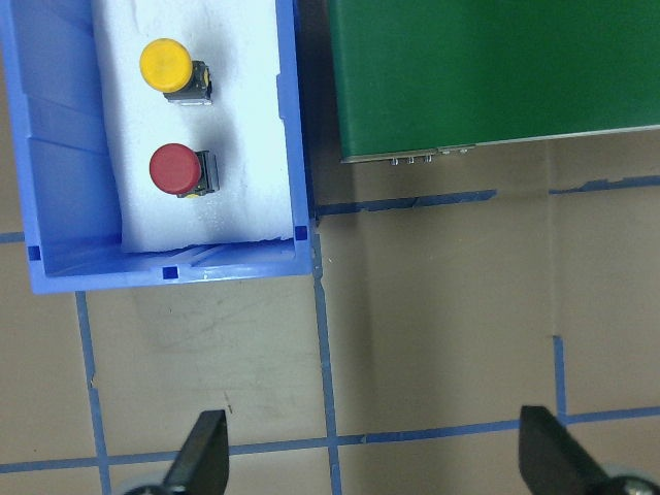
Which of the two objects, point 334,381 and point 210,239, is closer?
point 210,239

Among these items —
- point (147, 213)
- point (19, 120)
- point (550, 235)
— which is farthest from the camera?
point (550, 235)

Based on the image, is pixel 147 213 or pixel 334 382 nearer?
pixel 147 213

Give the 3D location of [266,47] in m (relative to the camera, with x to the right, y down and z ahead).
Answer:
(-0.059, -0.181, 0.430)

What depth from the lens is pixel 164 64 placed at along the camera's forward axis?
355 mm

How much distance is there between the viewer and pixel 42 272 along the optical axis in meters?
0.339

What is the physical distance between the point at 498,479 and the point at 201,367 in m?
0.335

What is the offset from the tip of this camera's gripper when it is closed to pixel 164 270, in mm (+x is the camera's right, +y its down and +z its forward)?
(-132, -42, 180)

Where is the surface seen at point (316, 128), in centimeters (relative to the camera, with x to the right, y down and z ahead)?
(-1.6, -11.9, 46.9)

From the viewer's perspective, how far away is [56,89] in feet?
1.205

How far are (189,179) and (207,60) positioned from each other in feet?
0.446

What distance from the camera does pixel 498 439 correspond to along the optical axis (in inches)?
19.82

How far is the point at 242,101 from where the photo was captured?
43.4cm

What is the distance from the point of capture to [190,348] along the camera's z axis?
49.1cm

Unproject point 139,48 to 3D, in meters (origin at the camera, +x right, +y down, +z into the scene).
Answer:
(-0.174, -0.181, 0.430)

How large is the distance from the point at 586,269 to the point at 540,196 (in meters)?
0.090

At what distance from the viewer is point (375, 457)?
0.503 m

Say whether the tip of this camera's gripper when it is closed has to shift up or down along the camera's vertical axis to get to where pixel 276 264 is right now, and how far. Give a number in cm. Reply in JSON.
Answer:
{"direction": "up", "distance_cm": 4.7}

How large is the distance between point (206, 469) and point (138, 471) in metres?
0.452

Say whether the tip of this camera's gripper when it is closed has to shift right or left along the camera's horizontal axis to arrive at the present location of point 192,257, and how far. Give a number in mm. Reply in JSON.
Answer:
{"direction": "left", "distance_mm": 127}

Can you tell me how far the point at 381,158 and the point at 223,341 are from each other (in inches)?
9.69

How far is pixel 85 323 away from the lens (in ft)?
1.595

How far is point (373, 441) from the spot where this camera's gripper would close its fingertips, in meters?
0.372

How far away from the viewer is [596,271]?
488 millimetres

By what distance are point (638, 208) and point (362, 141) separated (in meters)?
0.301

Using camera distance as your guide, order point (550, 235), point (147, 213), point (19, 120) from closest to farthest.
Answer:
1. point (19, 120)
2. point (147, 213)
3. point (550, 235)

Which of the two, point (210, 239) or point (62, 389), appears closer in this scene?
point (210, 239)
